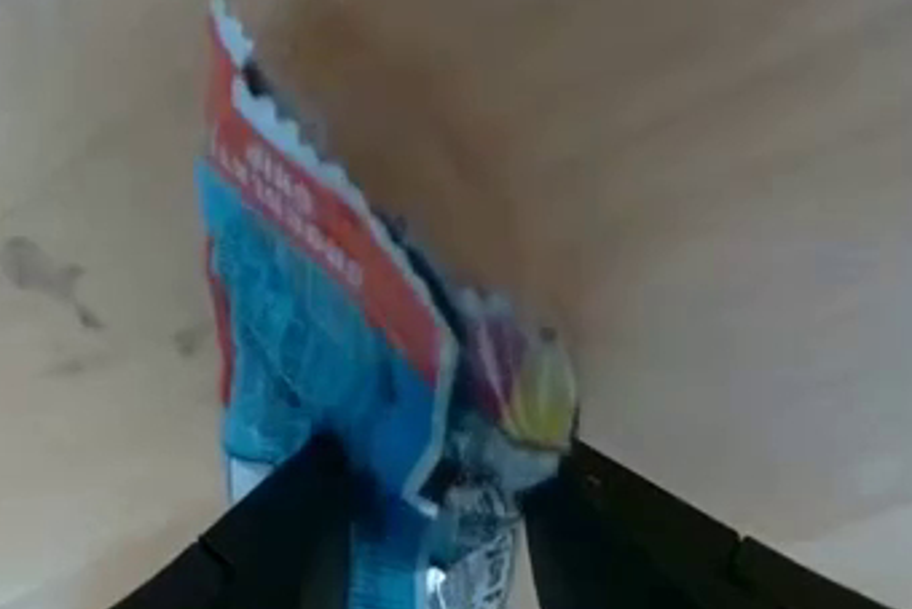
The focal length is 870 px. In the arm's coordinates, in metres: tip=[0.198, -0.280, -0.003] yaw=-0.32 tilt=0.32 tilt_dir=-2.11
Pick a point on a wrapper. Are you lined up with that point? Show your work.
Wrapper: at (409, 427)
Spot straight below the gripper: (431, 455)
Offset right in the picture ≈ -0.003 m
Offset up in the picture ≈ 0.016 m
Picture right, in the arm's axes = (cos(yaw), sin(yaw)) = (cos(-0.32), sin(-0.32)) = (0.949, -0.315)
Picture up, in the arm's axes = (-sin(yaw), cos(yaw)) = (0.315, 0.949)
Move = offset right × picture right + offset up × picture up = -0.003 × (0.949, -0.315) + 0.016 × (0.315, 0.949) = (0.002, 0.016) m
Goal = tip + move = (0.198, -0.280) + (0.002, 0.016) = (0.200, -0.264) m
Distance to move = √(0.002² + 0.016²) = 0.016 m
Lined up (within 0.02 m)? 0.016 < 0.02, so yes
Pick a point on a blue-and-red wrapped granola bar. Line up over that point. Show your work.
Blue-and-red wrapped granola bar: at (320, 272)
Spot straight below the gripper: (431, 455)
Offset right in the picture ≈ -0.012 m
Offset up in the picture ≈ 0.030 m
Picture right, in the arm's axes = (cos(yaw), sin(yaw)) = (cos(-0.32), sin(-0.32)) = (0.949, -0.315)
Picture up, in the arm's axes = (-sin(yaw), cos(yaw)) = (0.315, 0.949)
Move = offset right × picture right + offset up × picture up = -0.012 × (0.949, -0.315) + 0.030 × (0.315, 0.949) = (-0.002, 0.032) m
Goal = tip + move = (0.198, -0.280) + (-0.002, 0.032) = (0.196, -0.248) m
Distance to move = √((-0.002)² + 0.032²) = 0.032 m
Already lined up (within 0.02 m)? 0.032 ≥ 0.02, so no
